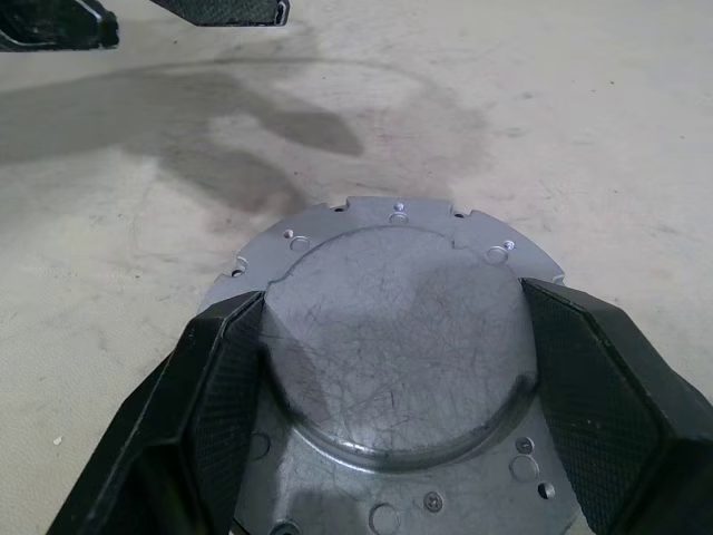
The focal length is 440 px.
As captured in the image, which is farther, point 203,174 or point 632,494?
point 203,174

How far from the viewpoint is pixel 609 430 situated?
0.07 m

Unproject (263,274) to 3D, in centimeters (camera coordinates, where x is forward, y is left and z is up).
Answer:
(10.8, 2.1, -0.2)

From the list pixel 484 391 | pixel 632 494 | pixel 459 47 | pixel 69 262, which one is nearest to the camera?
pixel 632 494

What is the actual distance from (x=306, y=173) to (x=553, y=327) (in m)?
0.11

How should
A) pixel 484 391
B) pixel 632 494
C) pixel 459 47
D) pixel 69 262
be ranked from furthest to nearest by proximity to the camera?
pixel 459 47 > pixel 69 262 > pixel 484 391 > pixel 632 494

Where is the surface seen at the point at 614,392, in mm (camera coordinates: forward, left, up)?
(65, -39, -19)

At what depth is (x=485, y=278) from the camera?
104 millimetres

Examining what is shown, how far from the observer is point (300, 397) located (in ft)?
0.29

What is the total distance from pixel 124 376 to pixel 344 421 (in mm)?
66

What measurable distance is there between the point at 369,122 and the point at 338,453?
141 millimetres

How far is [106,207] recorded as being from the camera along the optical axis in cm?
15.5

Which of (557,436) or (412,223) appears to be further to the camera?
(412,223)

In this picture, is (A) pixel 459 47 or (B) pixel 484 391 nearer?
(B) pixel 484 391

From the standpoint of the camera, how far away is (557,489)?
7.9 centimetres

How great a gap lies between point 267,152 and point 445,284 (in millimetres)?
103

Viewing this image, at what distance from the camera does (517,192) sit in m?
0.16

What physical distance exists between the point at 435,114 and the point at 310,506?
16.1 cm

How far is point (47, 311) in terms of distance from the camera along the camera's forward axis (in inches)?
5.00

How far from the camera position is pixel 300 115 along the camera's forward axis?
0.618ft

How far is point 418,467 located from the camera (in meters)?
0.08

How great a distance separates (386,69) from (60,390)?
0.606 ft

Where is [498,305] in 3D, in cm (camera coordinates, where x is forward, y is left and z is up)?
(10.0, -3.4, -0.9)
